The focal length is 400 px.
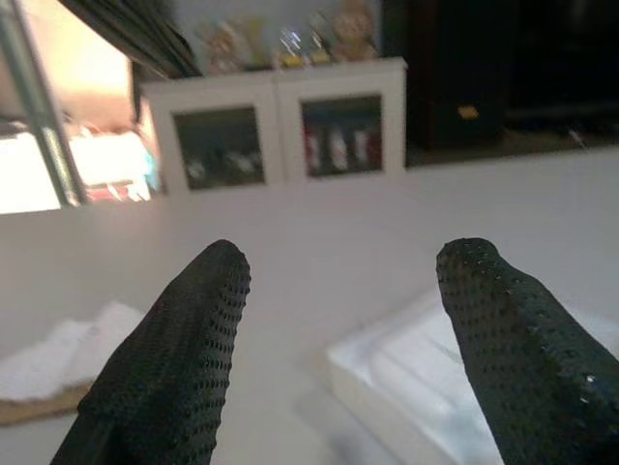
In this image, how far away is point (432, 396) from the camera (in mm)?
201

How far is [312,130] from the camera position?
1045 millimetres

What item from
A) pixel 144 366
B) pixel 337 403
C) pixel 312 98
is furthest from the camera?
pixel 312 98

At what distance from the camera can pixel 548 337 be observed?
6.2 cm

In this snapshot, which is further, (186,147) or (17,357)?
(186,147)

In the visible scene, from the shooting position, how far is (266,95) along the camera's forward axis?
965mm

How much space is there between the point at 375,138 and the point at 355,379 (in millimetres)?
927

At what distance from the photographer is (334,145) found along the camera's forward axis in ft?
3.550

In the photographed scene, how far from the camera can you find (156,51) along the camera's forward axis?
1.103 meters

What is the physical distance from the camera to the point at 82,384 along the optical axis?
255 mm

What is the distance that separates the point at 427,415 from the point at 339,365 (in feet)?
0.178

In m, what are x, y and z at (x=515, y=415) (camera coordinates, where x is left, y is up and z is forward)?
(-0.035, -0.032, 0.067)

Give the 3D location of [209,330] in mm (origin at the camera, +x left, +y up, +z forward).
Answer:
(18, -17, 69)

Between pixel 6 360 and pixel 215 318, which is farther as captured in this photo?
pixel 6 360

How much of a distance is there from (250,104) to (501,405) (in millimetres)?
982

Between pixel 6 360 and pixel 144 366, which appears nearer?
pixel 144 366

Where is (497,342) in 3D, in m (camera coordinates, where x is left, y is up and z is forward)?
(-0.035, -0.021, 0.074)

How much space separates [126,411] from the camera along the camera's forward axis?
0.056 metres

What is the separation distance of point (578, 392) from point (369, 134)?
3.464ft

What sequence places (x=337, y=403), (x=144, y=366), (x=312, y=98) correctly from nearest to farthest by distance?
(x=144, y=366) → (x=337, y=403) → (x=312, y=98)

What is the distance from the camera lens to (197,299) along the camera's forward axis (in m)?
0.070

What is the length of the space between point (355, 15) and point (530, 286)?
1225 mm

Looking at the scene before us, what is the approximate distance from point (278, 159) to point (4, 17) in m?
0.871
